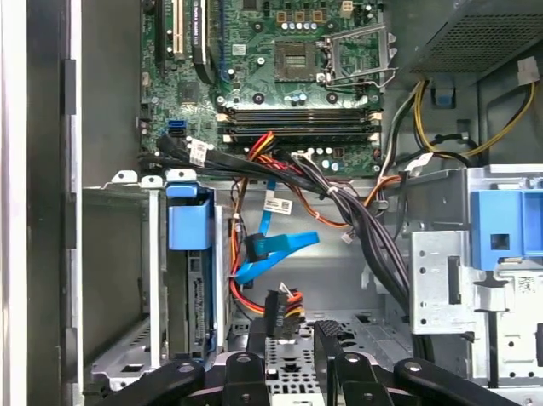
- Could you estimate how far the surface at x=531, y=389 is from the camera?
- The camera is 19.6 centimetres from the surface at x=531, y=389.
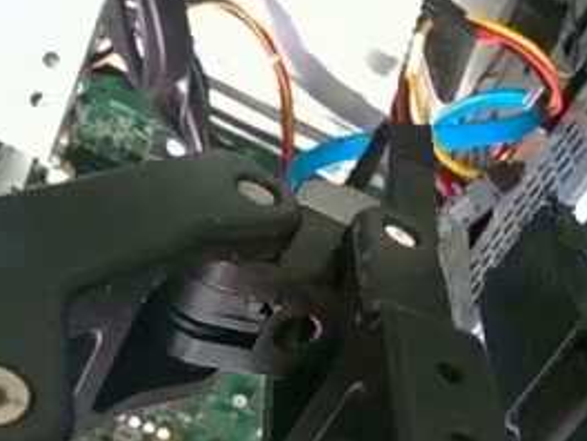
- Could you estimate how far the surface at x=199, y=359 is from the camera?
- The camera is 10.6 centimetres from the surface at x=199, y=359.
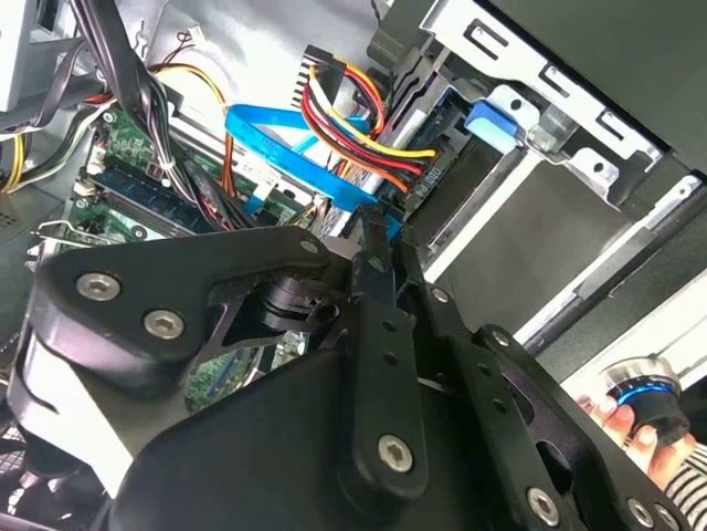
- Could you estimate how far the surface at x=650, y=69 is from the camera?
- The camera is 11.3 centimetres from the surface at x=650, y=69.
